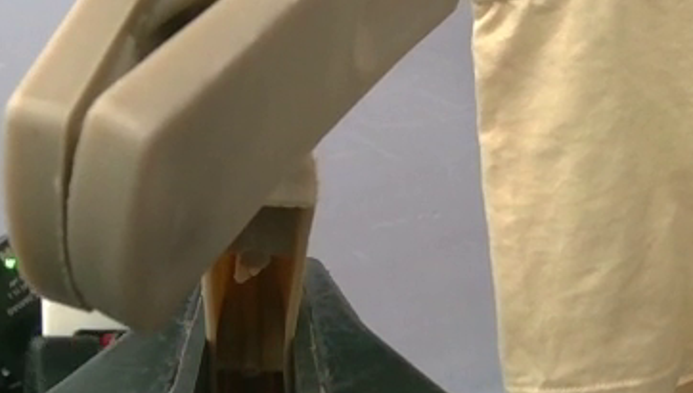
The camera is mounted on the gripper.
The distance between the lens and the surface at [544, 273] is 344 mm.
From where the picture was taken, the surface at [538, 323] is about 348 mm away.
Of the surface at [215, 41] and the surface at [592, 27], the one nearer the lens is the surface at [215, 41].
